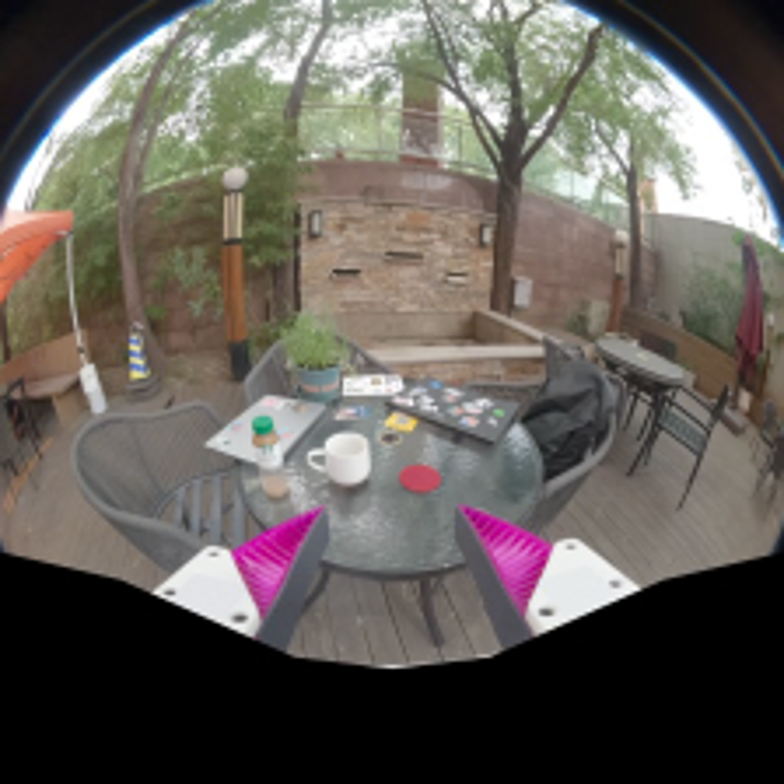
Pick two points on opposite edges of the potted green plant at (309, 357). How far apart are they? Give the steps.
True span ≈ 17.3 cm
Edge pixels: (288, 357), (344, 357)
Span in pixels = 344 - 288 = 56 px
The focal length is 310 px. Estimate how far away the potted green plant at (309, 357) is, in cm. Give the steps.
Distance from the camera = focal length · true span / span in pixels = 310 · 17.3 / 56 = 95.8 cm
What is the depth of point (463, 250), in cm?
370.6
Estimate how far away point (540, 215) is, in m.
3.711
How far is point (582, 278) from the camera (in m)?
4.315
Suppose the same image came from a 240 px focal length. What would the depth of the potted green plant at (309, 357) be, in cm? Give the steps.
Distance from the camera = focal length · true span / span in pixels = 240 · 17.3 / 56 = 74.1 cm
